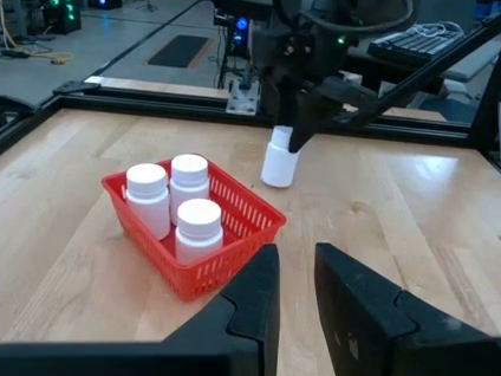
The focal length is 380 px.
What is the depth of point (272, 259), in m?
0.09
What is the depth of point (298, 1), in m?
0.39
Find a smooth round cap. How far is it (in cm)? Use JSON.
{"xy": [188, 164], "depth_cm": 37.7}
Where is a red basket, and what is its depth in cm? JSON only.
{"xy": [253, 220], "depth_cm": 37.9}
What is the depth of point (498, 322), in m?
0.34
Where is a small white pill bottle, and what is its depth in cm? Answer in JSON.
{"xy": [145, 195], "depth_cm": 35.4}
